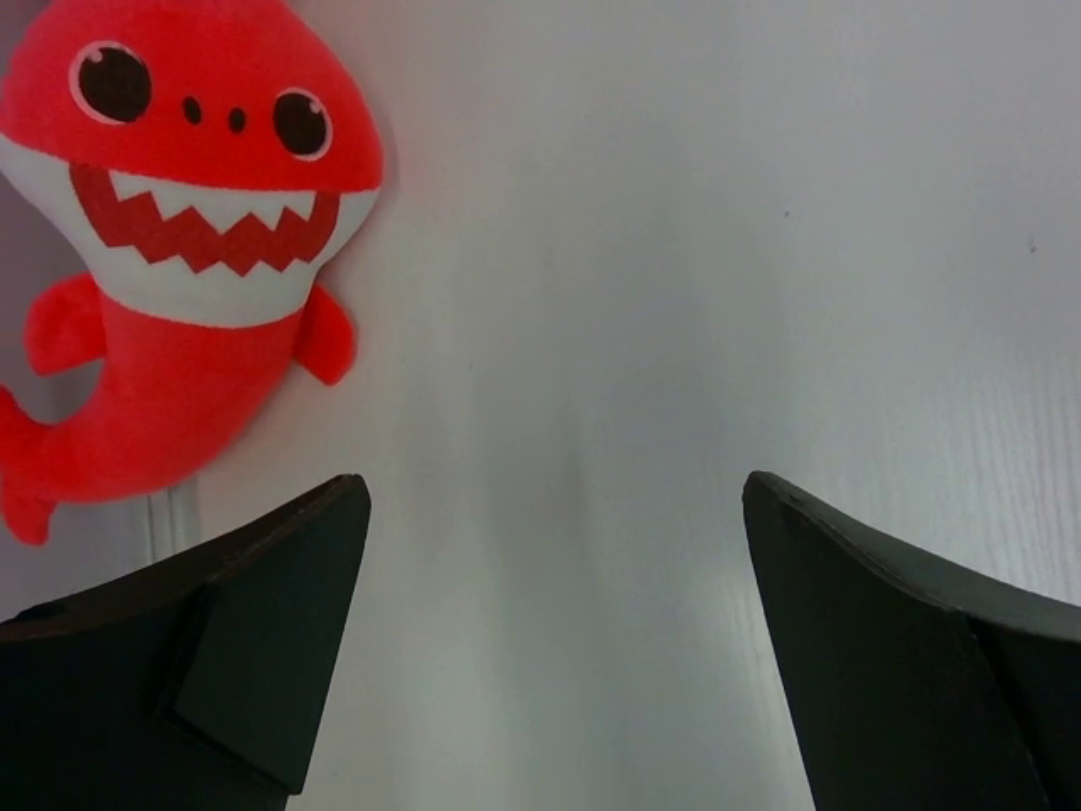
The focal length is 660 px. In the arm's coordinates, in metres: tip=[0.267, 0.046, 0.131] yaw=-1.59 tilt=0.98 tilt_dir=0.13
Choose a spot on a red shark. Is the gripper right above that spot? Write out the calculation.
Red shark: at (176, 288)
Spot straight below the gripper: (617, 482)
Gap right in the picture ≈ -0.140 m
Gap up in the picture ≈ 0.066 m
Picture right, in the arm's axes = (cos(yaw), sin(yaw)) = (cos(-1.59), sin(-1.59)) = (-0.019, -1.000)
Picture up, in the arm's axes = (-sin(yaw), cos(yaw)) = (1.000, -0.019)
Move = gap right · picture right + gap up · picture up = -0.140 · (-0.019, -1.000) + 0.066 · (1.000, -0.019) = (0.069, 0.139) m
Target = tip + move = (0.267, 0.046) + (0.069, 0.139) = (0.336, 0.185) m
Length of the move = √(0.069² + 0.139²) = 0.155 m
Lined up (within 0.02 m)? 0.155 ≥ 0.02, so no
